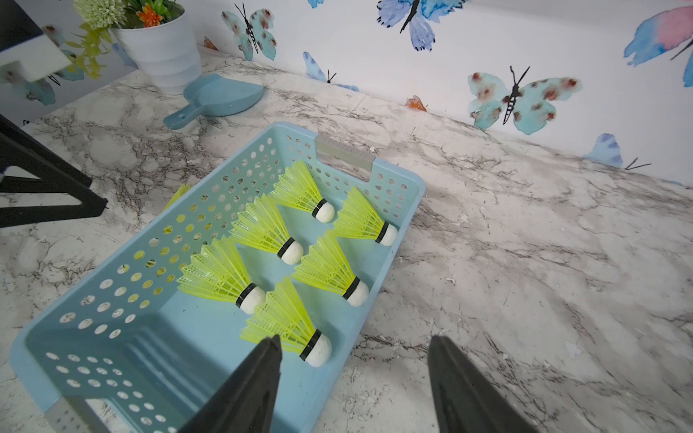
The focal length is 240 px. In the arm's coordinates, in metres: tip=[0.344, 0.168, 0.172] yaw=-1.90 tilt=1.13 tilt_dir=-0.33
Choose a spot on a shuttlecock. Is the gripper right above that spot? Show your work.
Shuttlecock: at (280, 316)
Where the gripper would land: (346, 392)
Error right in the image ≈ -0.065 m
Error up in the image ≈ 0.054 m
Image right, in the arm's axes = (cos(yaw), sin(yaw)) = (cos(-1.90), sin(-1.90)) = (-0.323, -0.946)
Image up, in the arm's axes = (-sin(yaw), cos(yaw)) = (0.946, -0.323)
Move = error right × image right + error up × image up = -0.065 × (-0.323, -0.946) + 0.054 × (0.946, -0.323) = (0.072, 0.044) m
Target = tip + move = (0.344, 0.168) + (0.072, 0.044) = (0.416, 0.212) m
Distance to move = √(0.072² + 0.044²) = 0.084 m
Lined up (within 0.02 m)? 0.084 ≥ 0.02, so no
